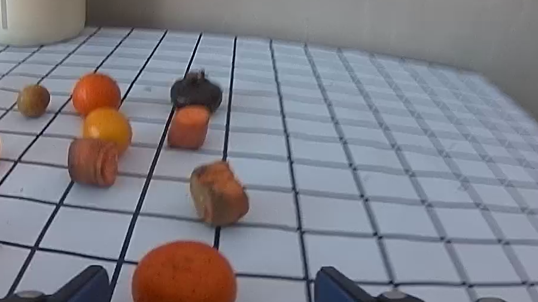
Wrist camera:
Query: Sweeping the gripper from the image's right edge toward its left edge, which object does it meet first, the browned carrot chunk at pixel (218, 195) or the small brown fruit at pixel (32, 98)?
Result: the browned carrot chunk
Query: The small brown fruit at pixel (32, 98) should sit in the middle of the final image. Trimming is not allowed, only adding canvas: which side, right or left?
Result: left
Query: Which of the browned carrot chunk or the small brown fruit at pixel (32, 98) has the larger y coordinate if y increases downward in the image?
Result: the browned carrot chunk
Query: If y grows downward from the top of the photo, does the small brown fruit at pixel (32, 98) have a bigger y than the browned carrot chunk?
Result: no
